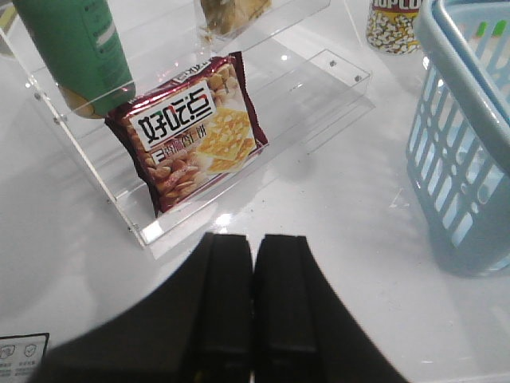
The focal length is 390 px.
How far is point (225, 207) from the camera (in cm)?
41.9
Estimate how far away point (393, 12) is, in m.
0.524
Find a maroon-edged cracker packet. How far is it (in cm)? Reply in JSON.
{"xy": [190, 132], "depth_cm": 37.0}
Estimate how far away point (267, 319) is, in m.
0.078
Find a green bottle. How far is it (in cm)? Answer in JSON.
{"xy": [73, 32], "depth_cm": 30.0}
